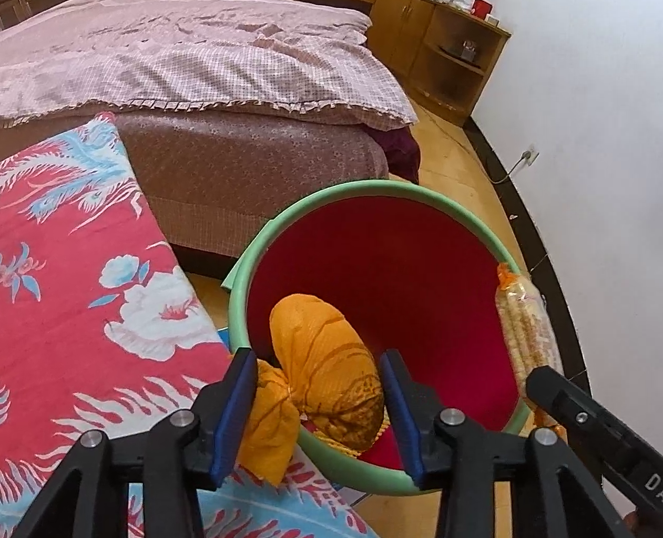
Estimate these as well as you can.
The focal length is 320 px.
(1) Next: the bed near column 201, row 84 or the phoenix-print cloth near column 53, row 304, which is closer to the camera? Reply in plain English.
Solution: Of the bed near column 201, row 84 and the phoenix-print cloth near column 53, row 304, nearest the camera position is the phoenix-print cloth.
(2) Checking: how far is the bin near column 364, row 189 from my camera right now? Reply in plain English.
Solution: The camera is separated from the bin near column 364, row 189 by 27.3 centimetres.
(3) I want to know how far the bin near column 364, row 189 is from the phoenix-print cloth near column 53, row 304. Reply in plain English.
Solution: A string stretched from the bin near column 364, row 189 to the phoenix-print cloth near column 53, row 304 would measure 24.8 centimetres.
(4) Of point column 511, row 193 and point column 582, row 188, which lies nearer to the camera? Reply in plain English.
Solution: Point column 511, row 193 and point column 582, row 188 differ in depth, and the closer of them is point column 582, row 188.
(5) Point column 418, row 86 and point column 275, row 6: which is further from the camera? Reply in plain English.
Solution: In terms of distance to the camera, between point column 418, row 86 and point column 275, row 6 the larger belongs to point column 418, row 86.
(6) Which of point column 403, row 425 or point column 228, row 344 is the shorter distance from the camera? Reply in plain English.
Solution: Out of point column 403, row 425 and point column 228, row 344, closest to the camera is point column 403, row 425.
